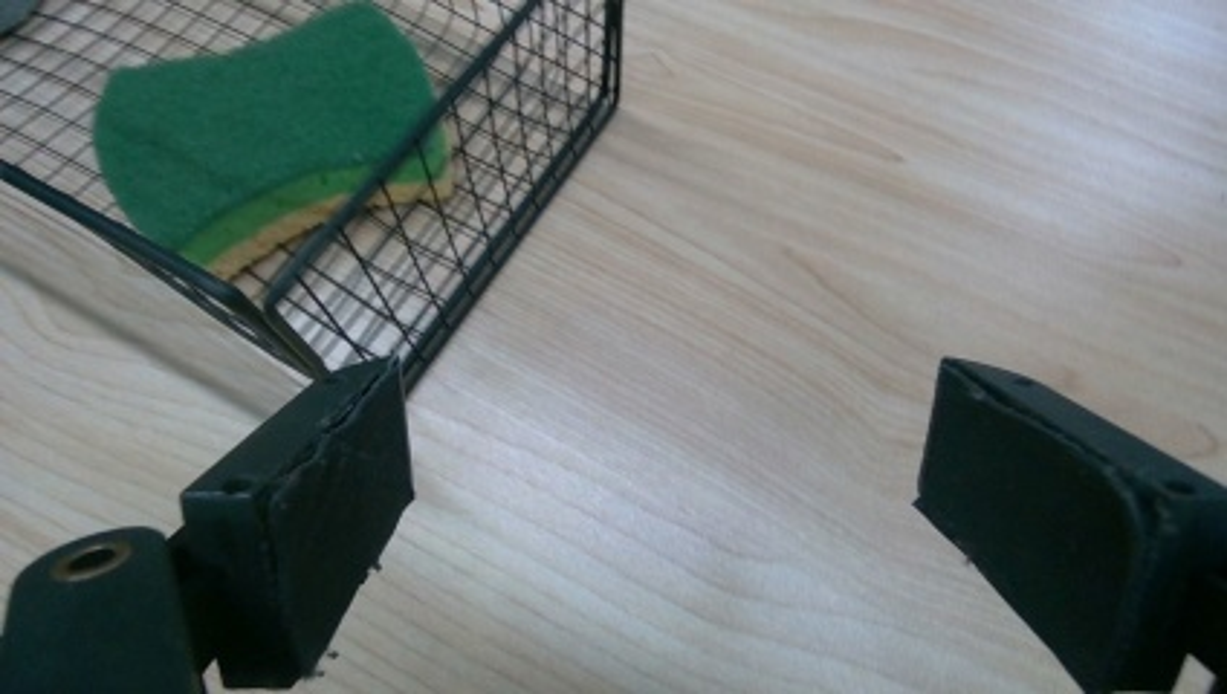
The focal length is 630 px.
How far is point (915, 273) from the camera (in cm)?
20.8
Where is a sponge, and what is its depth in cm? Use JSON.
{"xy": [261, 131], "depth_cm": 19.2}
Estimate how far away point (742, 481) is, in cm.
17.9
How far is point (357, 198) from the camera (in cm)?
13.6
